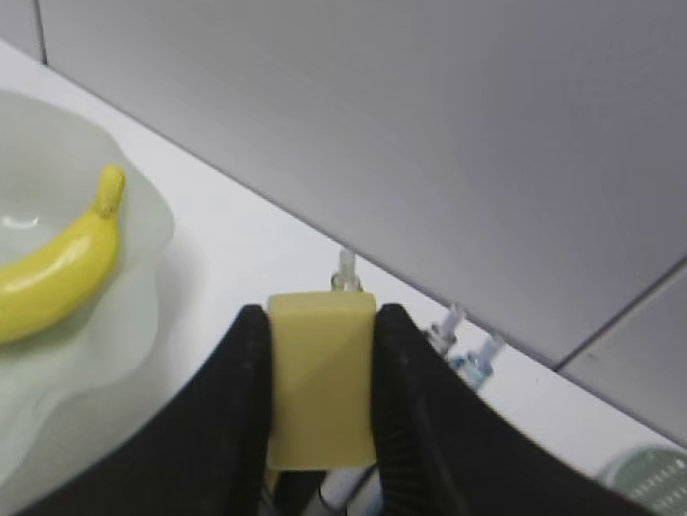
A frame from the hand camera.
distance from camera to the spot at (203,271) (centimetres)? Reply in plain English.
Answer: The estimated depth of the spot at (203,271) from the camera is 31.6 cm.
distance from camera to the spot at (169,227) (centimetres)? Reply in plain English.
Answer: The estimated depth of the spot at (169,227) from the camera is 28.8 cm.
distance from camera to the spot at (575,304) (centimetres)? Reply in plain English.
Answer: The estimated depth of the spot at (575,304) from the camera is 31.9 cm.
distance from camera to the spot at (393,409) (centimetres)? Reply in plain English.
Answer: The estimated depth of the spot at (393,409) from the camera is 9.9 cm.
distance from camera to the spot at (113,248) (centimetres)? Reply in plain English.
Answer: The estimated depth of the spot at (113,248) from the camera is 28.5 cm.
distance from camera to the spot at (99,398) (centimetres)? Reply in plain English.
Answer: The estimated depth of the spot at (99,398) from the camera is 26.5 cm.
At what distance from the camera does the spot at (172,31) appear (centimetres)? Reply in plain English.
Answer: As far as I can tell, the spot at (172,31) is 33.2 cm from the camera.
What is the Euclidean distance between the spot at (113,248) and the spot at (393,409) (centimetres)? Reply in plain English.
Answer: In the real scene, the spot at (113,248) and the spot at (393,409) are separated by 22.3 cm, point to point.
